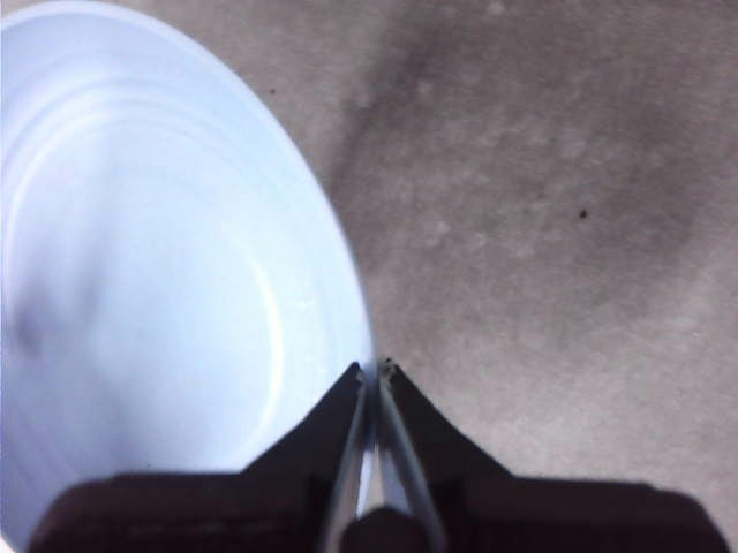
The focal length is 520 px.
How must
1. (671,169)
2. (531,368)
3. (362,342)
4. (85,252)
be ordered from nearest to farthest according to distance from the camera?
(362,342), (85,252), (671,169), (531,368)

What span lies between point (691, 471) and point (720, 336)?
67mm

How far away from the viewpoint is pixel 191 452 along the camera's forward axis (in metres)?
0.18

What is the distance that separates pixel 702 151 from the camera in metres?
0.24

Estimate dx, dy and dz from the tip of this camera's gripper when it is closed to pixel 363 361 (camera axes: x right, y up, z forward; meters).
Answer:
(-0.004, 0.004, -0.003)

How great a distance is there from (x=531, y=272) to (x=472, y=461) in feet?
0.69

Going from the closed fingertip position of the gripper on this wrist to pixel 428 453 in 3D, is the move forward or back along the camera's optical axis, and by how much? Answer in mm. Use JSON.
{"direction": "back", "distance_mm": 47}

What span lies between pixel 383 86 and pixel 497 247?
0.12m

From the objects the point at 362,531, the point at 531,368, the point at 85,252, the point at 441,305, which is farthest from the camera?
the point at 441,305

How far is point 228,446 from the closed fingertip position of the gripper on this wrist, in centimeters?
7.2

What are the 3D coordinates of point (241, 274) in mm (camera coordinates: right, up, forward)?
(-45, 0, 170)

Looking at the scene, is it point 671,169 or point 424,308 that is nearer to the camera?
point 671,169

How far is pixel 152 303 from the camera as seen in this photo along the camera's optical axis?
181 millimetres

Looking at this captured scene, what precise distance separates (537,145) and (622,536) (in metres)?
0.25

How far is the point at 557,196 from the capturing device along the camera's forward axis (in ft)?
0.90

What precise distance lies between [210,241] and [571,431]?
0.21 meters

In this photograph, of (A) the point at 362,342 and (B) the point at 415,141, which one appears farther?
(B) the point at 415,141

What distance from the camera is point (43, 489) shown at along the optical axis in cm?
18.6

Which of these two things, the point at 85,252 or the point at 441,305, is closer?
the point at 85,252

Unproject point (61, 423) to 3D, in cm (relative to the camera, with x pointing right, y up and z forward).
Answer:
(-11.7, -5.5, 19.3)

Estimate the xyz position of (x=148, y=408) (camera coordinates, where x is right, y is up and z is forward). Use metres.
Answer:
(-0.082, -0.048, 0.185)

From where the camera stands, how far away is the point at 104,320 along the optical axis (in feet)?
0.62

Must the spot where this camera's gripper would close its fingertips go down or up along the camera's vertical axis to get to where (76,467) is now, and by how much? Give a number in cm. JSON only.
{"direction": "down", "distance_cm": 4.4}

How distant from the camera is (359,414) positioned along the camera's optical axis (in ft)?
0.34

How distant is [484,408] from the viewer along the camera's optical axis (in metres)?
0.30

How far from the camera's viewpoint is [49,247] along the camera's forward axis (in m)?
0.19

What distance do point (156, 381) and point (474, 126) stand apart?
0.685 feet
